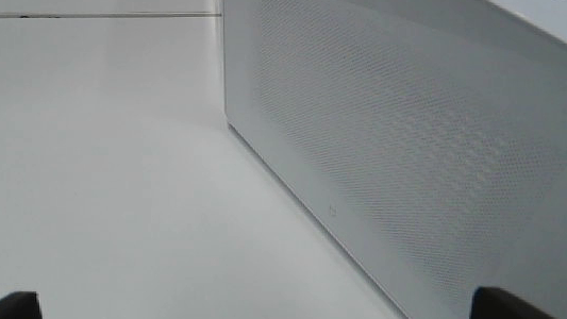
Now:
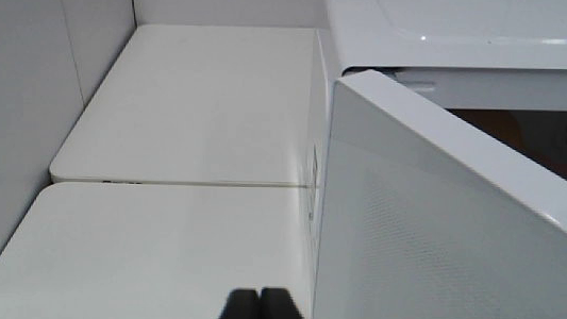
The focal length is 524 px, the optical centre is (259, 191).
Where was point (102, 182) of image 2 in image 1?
[19, 17]
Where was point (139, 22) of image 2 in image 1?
out of view
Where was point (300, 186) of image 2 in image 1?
[217, 15]
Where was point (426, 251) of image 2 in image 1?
[299, 10]
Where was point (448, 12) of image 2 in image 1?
out of view
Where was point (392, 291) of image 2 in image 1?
[279, 60]
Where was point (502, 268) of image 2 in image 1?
[348, 1]
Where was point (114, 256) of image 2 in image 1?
[39, 81]
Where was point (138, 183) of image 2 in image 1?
[56, 17]
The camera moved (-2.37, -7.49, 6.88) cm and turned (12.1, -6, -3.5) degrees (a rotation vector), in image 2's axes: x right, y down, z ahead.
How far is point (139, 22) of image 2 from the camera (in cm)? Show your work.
Same point in image 1: out of view, so can't triangulate
Depth ≈ 110.1 cm
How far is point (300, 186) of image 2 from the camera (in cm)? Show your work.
Same point in image 1: (217, 15)
Lens distortion: small
Corrected for the turn = (217, 15) rotated by (-12.1, 6, 3.5) degrees = (280, 131)
Shift in y = 131 - 186 = -55 px
Pixels from centre = 131 - 191 = -60 px
Depth = (focal length * move down - pixels from centre * move ahead) / shift = (524 * (-7.49) - (-60) * 6.88) / (-55) = (-3924.76 - (-412.8)) / (-55) = -3511.96 / (-55) = 63.9 cm
